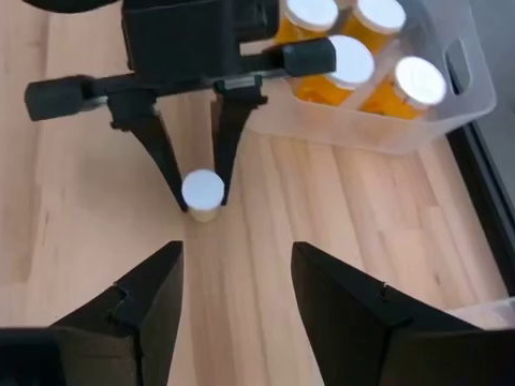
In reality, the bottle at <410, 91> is 0.049 metres wide.
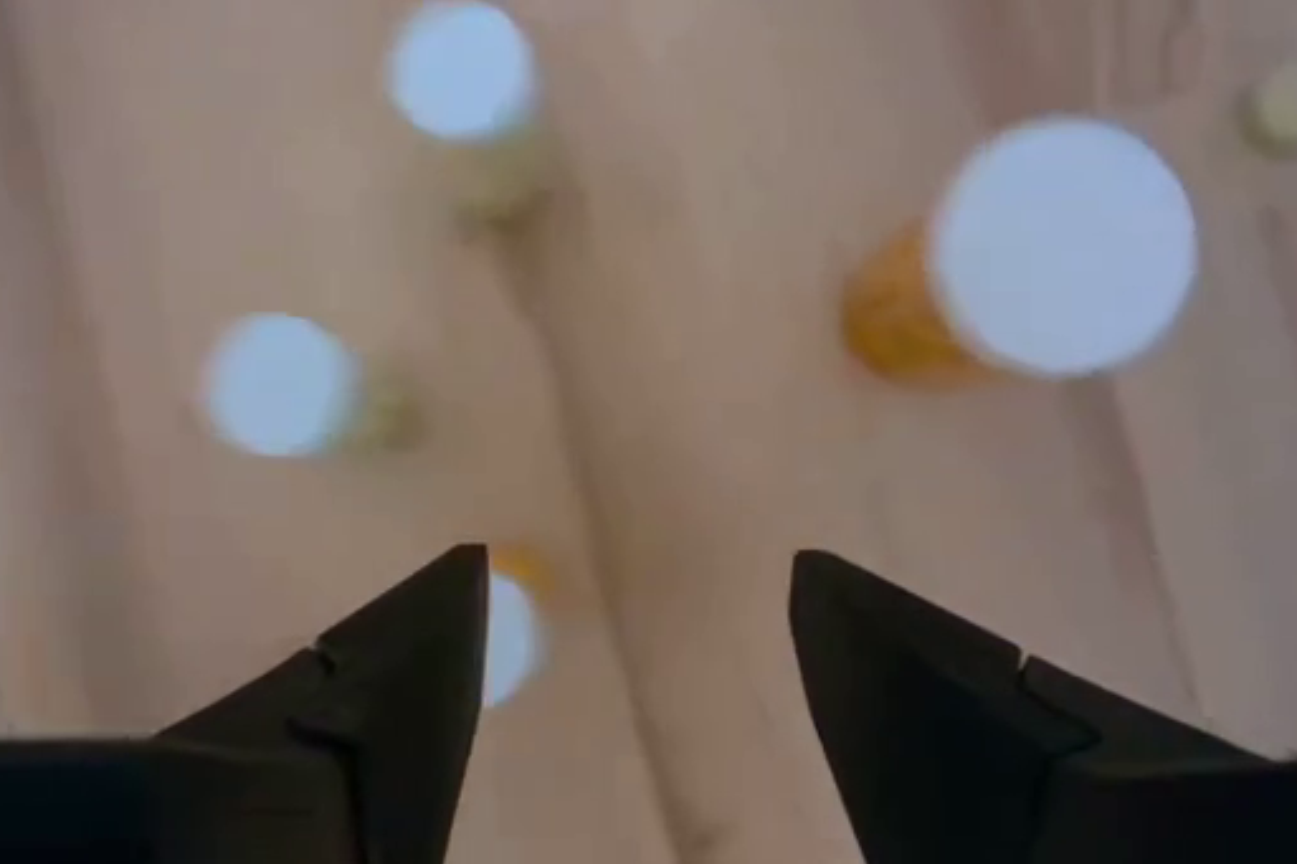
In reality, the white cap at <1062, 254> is 0.046 metres wide.
